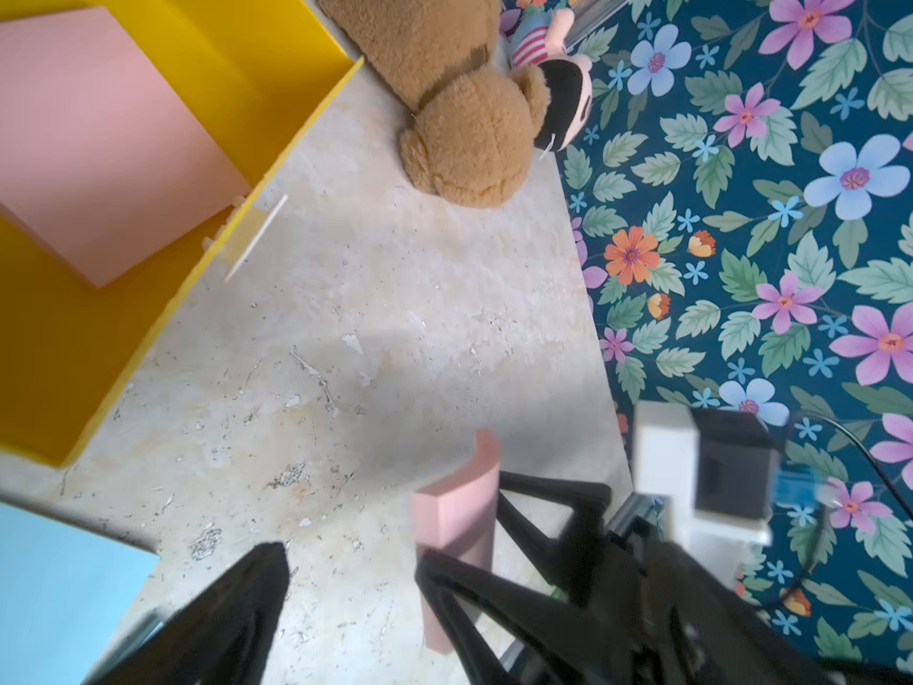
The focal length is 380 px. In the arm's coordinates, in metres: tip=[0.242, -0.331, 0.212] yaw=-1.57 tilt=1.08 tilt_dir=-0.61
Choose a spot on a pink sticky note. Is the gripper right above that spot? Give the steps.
Pink sticky note: at (73, 136)
Going straight down, the gripper lands at: (225, 522)
Offset right in the image ≈ -0.099 m
Offset up in the image ≈ 0.129 m
Image right, in the arm's axes = (cos(yaw), sin(yaw)) = (cos(-1.57), sin(-1.57)) = (0.001, -1.000)
Image up, in the arm's axes = (-sin(yaw), cos(yaw)) = (1.000, 0.001)
Move = offset right × image right + offset up × image up = -0.099 × (0.001, -1.000) + 0.129 × (1.000, 0.001) = (0.129, 0.099) m
New position = tip + move = (0.242, -0.331) + (0.129, 0.099) = (0.371, -0.232) m
Distance to move = √(0.129² + 0.099²) = 0.163 m
Lined up (within 0.02 m)? 0.163 ≥ 0.02, so no
